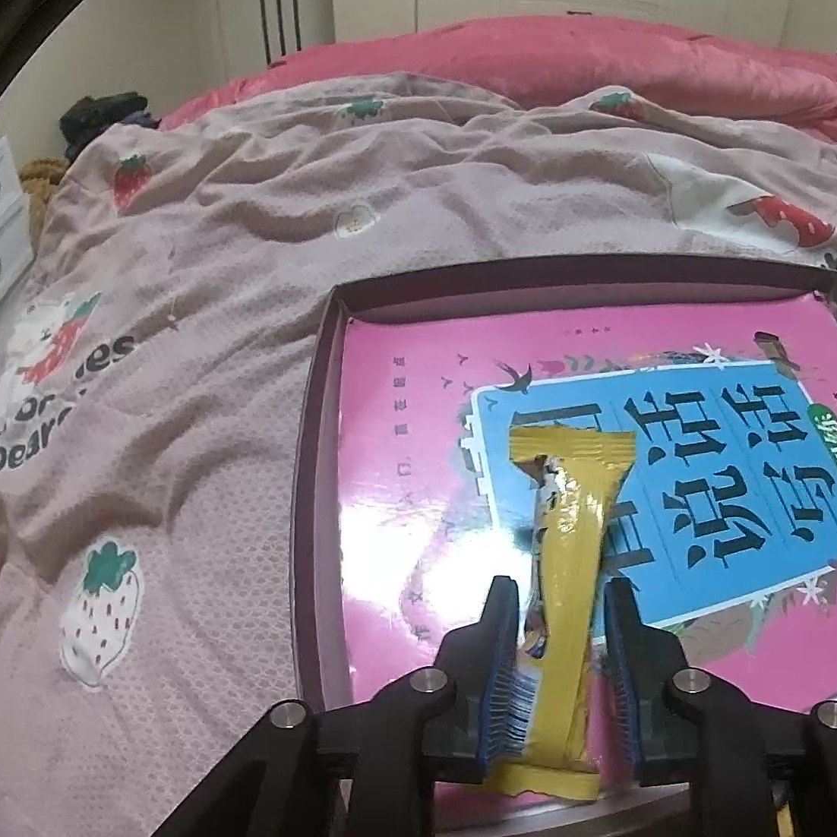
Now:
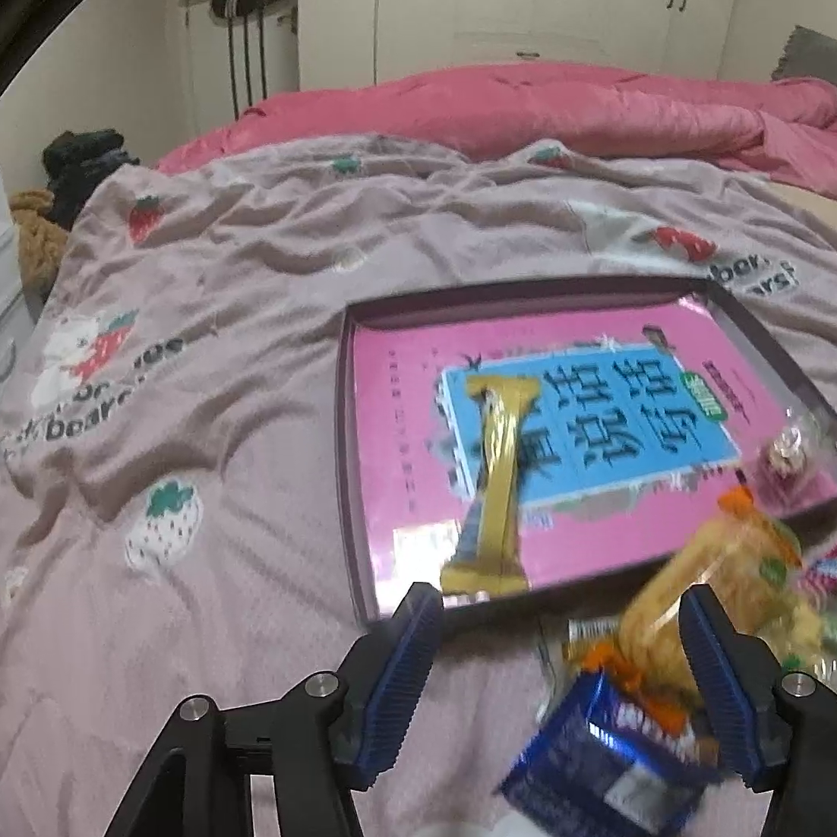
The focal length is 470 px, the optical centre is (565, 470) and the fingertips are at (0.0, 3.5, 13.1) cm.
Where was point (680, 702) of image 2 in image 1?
out of view
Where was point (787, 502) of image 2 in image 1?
out of view
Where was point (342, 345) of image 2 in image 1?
[320, 347]
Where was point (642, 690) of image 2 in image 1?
out of view
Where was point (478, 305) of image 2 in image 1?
[528, 290]
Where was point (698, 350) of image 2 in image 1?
[826, 372]
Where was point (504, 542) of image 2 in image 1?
[574, 721]
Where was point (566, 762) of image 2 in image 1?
out of view
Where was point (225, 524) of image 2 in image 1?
[164, 625]
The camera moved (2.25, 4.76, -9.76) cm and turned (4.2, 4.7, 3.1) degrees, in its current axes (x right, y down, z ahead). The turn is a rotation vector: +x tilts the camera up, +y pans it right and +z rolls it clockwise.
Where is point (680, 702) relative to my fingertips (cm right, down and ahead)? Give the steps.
In image 1: out of view, so can't triangulate
Estimated depth: about 16.2 cm
Right of the camera: about 4.4 cm
Down from the camera: about 9.0 cm
Offset = (right, down, depth) - fingertips = (4.4, 9.0, 16.2) - (0.0, 3.5, 13.1) = (4.4, 5.5, 3.1) cm
Is that point where the fingertips would close? no
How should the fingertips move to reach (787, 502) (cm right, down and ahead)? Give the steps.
In image 1: out of view, so can't triangulate
Estimated depth: about 26.3 cm
Right of the camera: about 13.5 cm
Down from the camera: about 1.9 cm
Offset = (right, down, depth) - fingertips = (13.5, 1.9, 26.3) - (0.0, 3.5, 13.1) = (13.5, -1.6, 13.2) cm
Is that point where the fingertips would close? no
